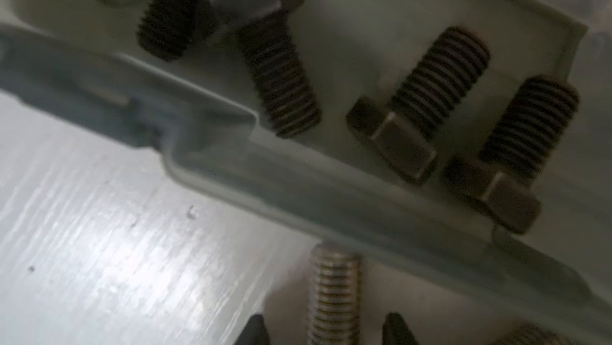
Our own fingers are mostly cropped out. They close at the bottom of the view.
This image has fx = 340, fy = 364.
**lateral offset of the silver screw at [335, 344] from the gripper fingers? A rough figure will do.**
Right by 3 mm

